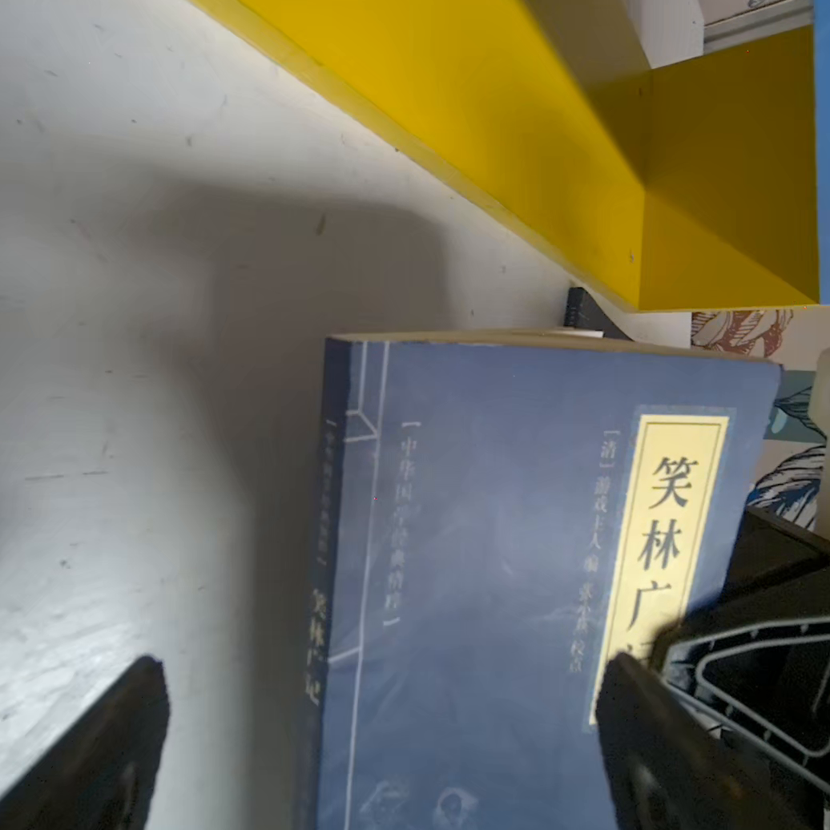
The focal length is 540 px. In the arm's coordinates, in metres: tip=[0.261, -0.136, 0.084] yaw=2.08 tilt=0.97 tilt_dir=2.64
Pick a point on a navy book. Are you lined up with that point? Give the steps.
Navy book: at (481, 618)
Going straight down, the gripper lands at: (157, 582)
Error right in the image ≈ 0.046 m
Error up in the image ≈ -0.006 m
Image right, in the arm's axes = (cos(yaw), sin(yaw)) = (cos(2.08), sin(2.08)) = (-0.487, 0.873)
Image up, in the arm's axes = (-sin(yaw), cos(yaw)) = (-0.873, -0.487)
Move = error right × image right + error up × image up = 0.046 × (-0.487, 0.873) + (-0.006) × (-0.873, -0.487) = (-0.017, 0.043) m
Target = tip + move = (0.261, -0.136) + (-0.017, 0.043) = (0.244, -0.093) m
Distance to move = √((-0.017)² + 0.043²) = 0.046 m
Lined up (within 0.02 m)? 0.046 ≥ 0.02, so no
